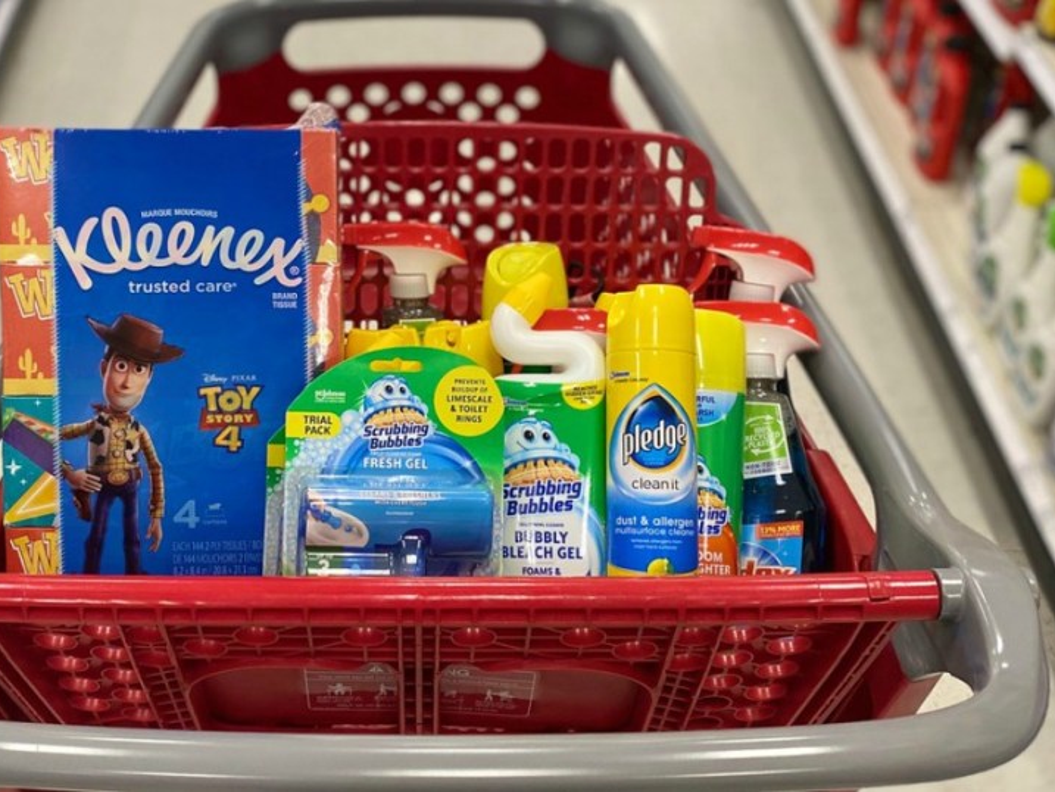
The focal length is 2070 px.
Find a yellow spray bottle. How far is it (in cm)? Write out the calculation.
Pixel: (654, 432)
Edges: (651, 573), (654, 284)
Span in the image = sqrt((654 - 651)**2 + (573 - 284)**2) = 289 px
True span ~ 15.5 cm
Depth = focal length * true span / span in the image = 2070 * 15.5 / 289 = 111.0 cm
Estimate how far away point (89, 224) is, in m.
1.107
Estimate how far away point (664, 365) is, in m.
1.114
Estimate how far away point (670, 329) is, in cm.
112.0
